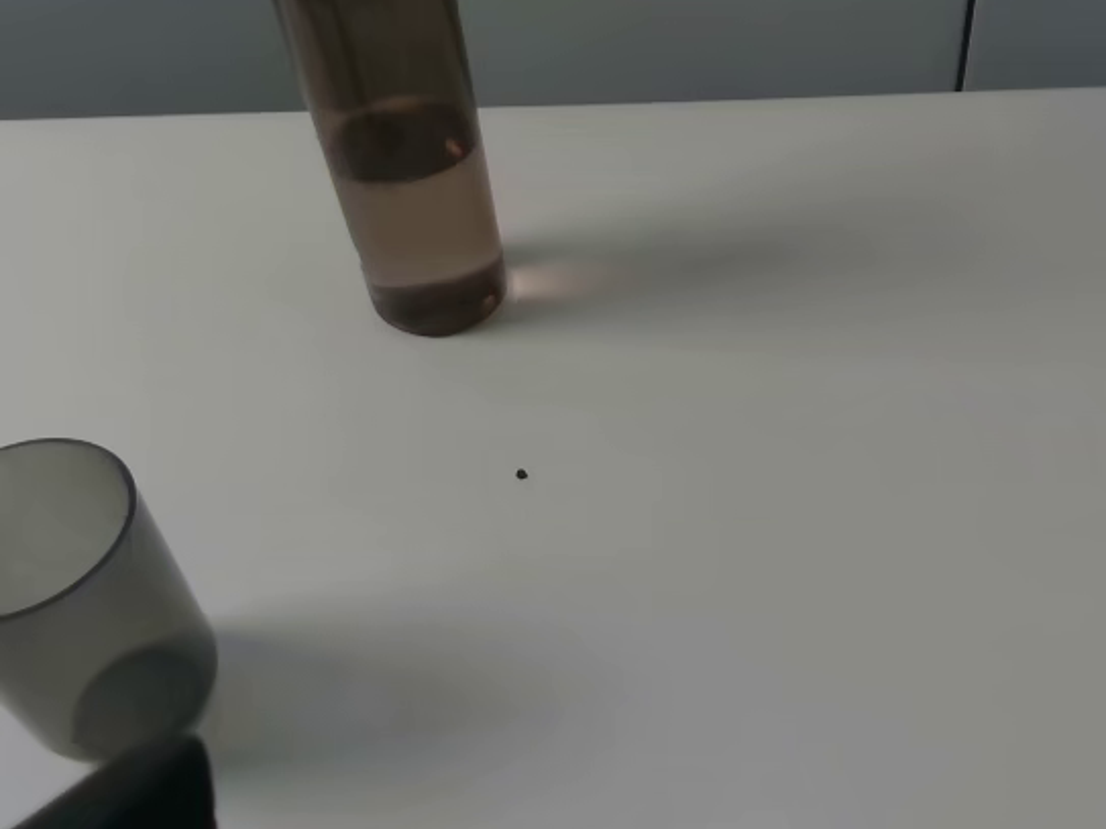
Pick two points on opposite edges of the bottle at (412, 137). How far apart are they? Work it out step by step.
Real size ≈ 6.2 cm
Endpoints: (325, 154), (477, 126)
Apparent size = √((477 − 325)² + (154 − 126)²) = 155 px
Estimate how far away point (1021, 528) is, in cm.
46.5
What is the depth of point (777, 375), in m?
0.531
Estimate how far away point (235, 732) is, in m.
0.418
